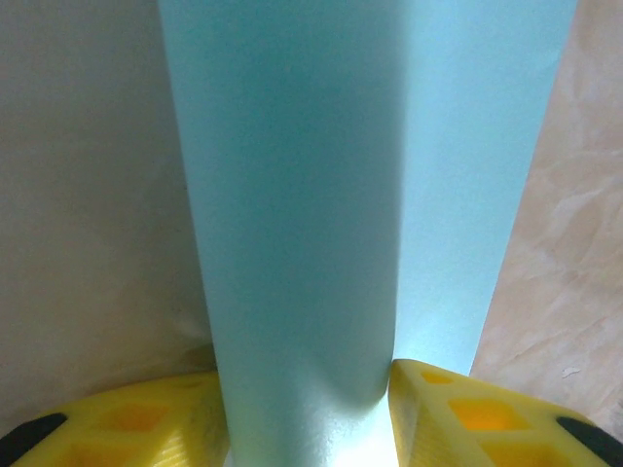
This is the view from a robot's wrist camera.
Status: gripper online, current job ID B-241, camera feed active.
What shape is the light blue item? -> Long, with a curved fold
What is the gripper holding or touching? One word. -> Paper
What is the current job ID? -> The current job ID is B-241.
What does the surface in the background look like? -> Beige, marble-like surface
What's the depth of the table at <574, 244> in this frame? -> 11.2 centimetres or so.
